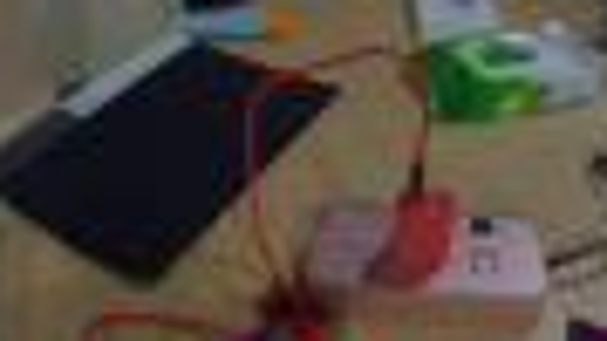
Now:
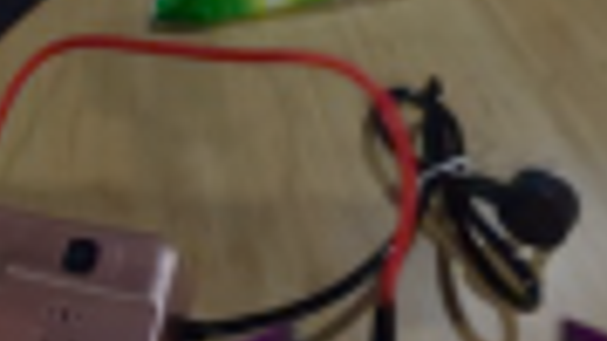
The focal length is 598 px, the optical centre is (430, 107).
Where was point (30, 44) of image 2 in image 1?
[340, 127]
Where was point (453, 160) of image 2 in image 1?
out of view
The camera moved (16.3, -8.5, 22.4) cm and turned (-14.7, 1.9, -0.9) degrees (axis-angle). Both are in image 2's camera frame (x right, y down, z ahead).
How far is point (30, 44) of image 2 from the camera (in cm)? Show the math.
Match in image 1: (340, 127)
Lens distortion: too large to triangulate
Estimated depth ≈ 33.3 cm
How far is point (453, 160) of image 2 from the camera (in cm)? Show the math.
Match in image 1: out of view, so can't triangulate
Estimated depth ≈ 28.3 cm
